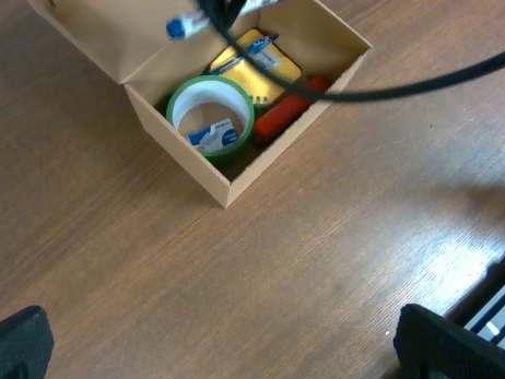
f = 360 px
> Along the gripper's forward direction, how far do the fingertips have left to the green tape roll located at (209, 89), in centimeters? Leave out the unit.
32.6
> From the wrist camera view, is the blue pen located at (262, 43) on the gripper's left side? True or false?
false
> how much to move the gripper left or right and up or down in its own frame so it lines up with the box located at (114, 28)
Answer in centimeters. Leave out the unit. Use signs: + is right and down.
-10.8, -6.8
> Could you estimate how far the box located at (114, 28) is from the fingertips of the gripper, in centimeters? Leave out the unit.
32.6
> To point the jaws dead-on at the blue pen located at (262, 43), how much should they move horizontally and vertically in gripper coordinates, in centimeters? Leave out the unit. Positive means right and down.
3.9, -5.2
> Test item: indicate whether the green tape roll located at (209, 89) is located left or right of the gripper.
left
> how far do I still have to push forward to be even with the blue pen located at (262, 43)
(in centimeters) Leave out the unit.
37.0
